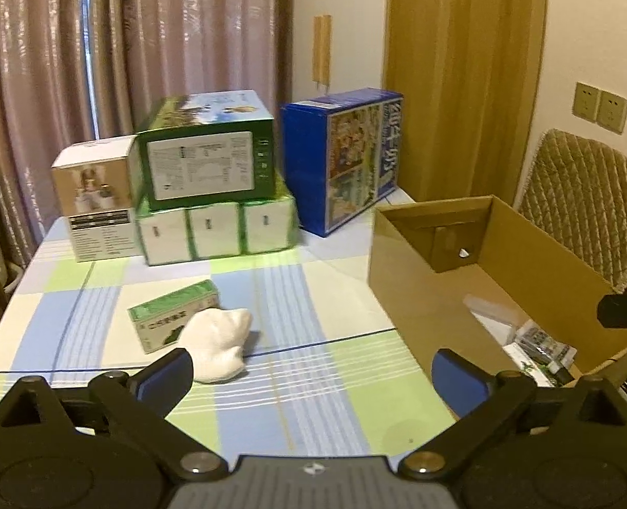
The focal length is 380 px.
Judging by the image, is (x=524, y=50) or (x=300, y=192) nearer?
(x=300, y=192)

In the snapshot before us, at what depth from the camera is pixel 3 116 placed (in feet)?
3.593

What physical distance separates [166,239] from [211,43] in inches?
42.19

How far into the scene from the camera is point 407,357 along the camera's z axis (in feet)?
1.491

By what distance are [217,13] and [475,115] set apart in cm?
104.2

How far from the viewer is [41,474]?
0.046 m

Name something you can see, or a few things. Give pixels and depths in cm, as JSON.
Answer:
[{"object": "open cardboard box", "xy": [406, 283], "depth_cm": 44.3}, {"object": "small green carton", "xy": [172, 312], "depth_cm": 43.8}, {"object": "blue carton", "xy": [344, 160], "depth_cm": 64.4}]

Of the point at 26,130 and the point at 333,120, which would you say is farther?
the point at 26,130

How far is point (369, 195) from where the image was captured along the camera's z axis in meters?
0.762

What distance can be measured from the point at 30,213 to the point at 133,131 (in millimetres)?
606

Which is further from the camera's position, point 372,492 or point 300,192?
point 300,192

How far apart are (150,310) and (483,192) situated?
93.3 centimetres

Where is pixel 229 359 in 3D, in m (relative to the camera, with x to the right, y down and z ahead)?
(-0.095, 0.119, 0.417)

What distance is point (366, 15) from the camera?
0.770 m

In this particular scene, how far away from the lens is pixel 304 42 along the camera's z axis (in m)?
1.208

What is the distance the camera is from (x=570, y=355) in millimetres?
407

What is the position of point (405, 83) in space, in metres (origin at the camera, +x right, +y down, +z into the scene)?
(0.205, -0.383, 0.782)

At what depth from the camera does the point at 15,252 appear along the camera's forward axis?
1.360m
